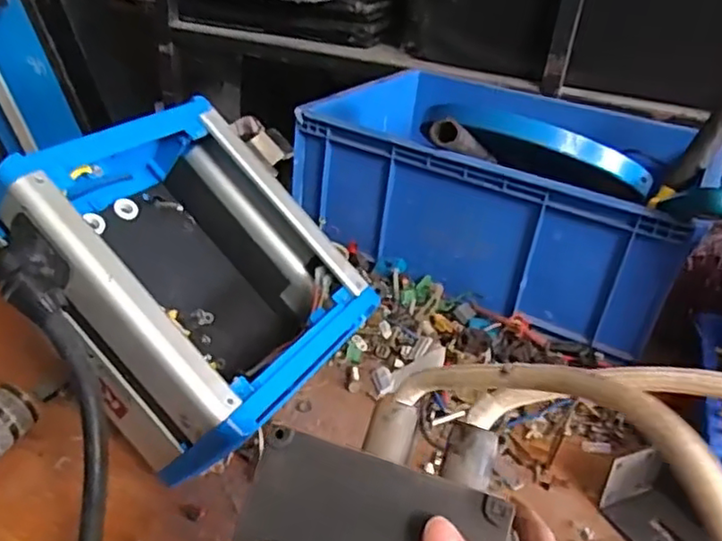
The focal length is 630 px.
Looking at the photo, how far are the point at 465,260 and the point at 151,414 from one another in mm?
416

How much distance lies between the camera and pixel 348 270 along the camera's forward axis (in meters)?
0.58

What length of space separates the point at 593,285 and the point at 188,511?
1.498ft

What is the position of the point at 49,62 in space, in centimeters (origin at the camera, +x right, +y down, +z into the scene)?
(-62.1, -41.5, 123.7)

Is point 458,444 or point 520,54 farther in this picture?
point 520,54

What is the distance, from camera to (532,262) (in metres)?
0.70

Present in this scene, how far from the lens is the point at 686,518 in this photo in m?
0.53

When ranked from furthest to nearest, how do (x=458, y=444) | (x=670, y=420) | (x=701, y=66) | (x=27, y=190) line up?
(x=701, y=66) > (x=27, y=190) > (x=458, y=444) > (x=670, y=420)

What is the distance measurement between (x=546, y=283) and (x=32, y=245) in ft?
1.68

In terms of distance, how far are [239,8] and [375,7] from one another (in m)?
0.25

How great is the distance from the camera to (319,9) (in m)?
1.04

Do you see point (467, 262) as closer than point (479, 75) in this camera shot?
Yes

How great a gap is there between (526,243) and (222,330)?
0.34 m

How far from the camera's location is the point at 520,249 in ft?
2.30

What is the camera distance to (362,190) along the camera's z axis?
782 millimetres

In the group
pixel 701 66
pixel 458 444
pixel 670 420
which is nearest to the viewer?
pixel 670 420

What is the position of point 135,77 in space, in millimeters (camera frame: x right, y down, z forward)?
(-506, -434, 1399)

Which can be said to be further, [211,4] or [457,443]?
[211,4]

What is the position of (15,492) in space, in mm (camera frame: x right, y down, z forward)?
(-282, 181, 505)

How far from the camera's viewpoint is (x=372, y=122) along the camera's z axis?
3.129ft

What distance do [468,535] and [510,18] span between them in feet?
2.85

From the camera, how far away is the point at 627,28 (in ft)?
2.99

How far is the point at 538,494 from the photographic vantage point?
547 mm
